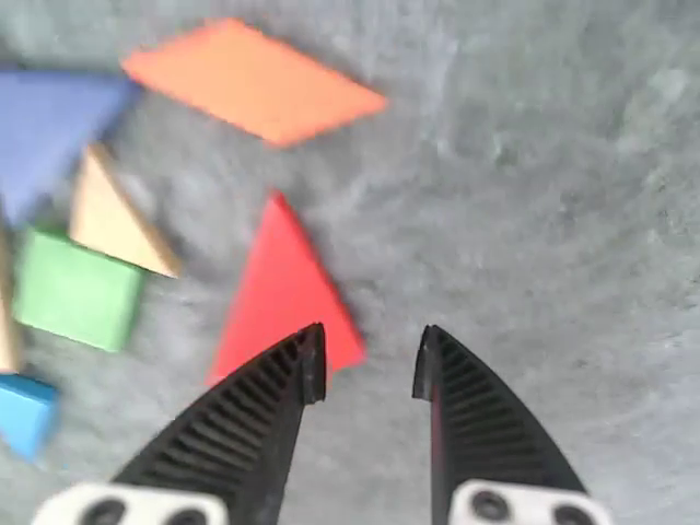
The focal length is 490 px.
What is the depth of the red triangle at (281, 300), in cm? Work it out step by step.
True span ≈ 4.4 cm
Opposite edges: (238, 287), (354, 323)
Span in the image = √((354 − 238)² + (323 − 287)²) = 121 px
Depth = focal length × true span ÷ span in the image = 490 × 4.4 ÷ 121 = 17.8 cm
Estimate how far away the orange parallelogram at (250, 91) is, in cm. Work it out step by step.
True span ≈ 2.7 cm
Opposite edges: (235, 125), (274, 40)
Span in the image = √((274 − 235)² + (125 − 40)²) = 94 px
Depth = focal length × true span ÷ span in the image = 490 × 2.7 ÷ 94 = 14.1 cm
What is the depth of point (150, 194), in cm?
16.5
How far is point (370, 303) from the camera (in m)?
0.18
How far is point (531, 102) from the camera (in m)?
0.15
